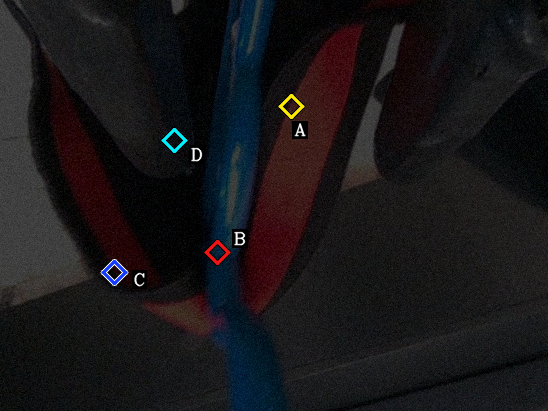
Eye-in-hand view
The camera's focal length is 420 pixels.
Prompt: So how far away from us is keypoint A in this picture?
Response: about 0.093 m

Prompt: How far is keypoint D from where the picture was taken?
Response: about 0.084 m

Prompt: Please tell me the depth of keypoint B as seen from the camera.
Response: about 0.100 m

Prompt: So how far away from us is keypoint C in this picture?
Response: about 0.091 m

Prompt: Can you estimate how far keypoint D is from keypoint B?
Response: about 0.030 m

